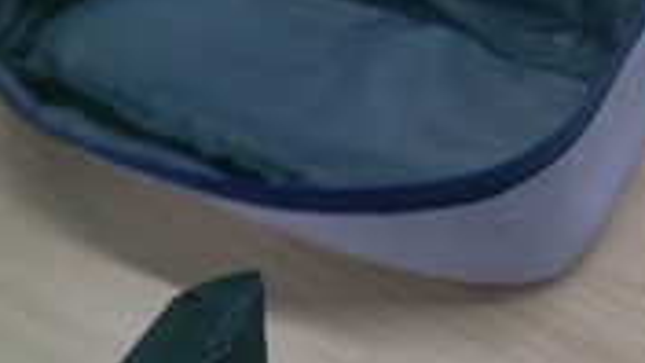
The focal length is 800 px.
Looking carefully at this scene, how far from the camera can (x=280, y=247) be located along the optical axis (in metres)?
0.23

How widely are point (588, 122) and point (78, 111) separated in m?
0.15

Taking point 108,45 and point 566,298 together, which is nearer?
point 566,298

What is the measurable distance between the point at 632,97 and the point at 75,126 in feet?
0.51

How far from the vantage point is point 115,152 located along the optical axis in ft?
0.75

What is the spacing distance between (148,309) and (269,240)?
0.125 feet

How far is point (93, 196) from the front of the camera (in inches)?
10.19

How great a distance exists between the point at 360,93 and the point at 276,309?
0.260 ft

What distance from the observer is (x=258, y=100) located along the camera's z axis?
261 millimetres

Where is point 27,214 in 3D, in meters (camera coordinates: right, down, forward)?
(-0.090, 0.011, 0.260)

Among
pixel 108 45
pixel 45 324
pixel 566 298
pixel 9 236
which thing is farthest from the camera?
pixel 108 45

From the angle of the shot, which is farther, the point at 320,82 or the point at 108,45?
the point at 108,45

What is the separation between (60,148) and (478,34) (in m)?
0.14

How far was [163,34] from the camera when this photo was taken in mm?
293

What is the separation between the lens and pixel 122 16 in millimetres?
301

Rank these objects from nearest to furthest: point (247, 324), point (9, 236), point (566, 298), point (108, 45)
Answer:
1. point (247, 324)
2. point (566, 298)
3. point (9, 236)
4. point (108, 45)

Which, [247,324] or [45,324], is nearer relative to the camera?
[247,324]

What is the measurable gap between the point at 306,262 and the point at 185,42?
0.344 ft

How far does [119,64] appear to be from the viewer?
0.28 meters

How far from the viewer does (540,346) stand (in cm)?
18.8

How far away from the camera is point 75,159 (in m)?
0.27

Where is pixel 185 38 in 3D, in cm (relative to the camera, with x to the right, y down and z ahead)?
(-4.6, -4.8, 29.1)

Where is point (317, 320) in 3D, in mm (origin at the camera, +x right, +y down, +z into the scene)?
(-1, 37, 208)
